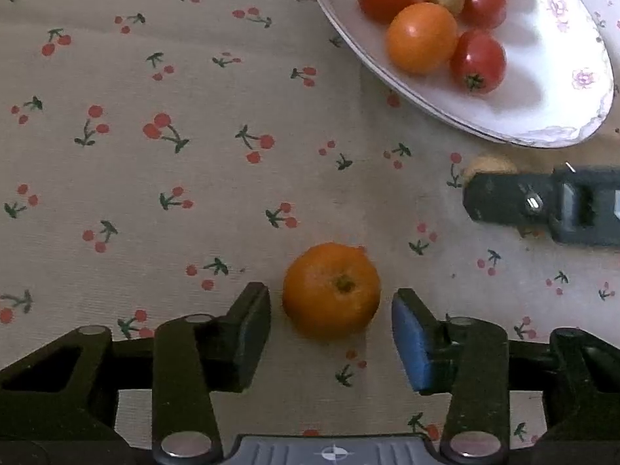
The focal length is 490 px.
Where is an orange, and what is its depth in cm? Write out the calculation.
Location: (330, 289)
Edge pixels: (327, 341), (336, 242)
Apparent span = sqrt((336 - 327)^2 + (341 - 242)^2) = 99 px
Actual span ≈ 3.4 cm
Distance = focal length * actual span / apparent span = 490 * 3.4 / 99 = 16.8 cm
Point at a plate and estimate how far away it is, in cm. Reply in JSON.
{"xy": [565, 111], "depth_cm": 23.7}
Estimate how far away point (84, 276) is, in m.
0.15
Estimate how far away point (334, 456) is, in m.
0.06
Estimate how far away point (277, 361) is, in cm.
16.4
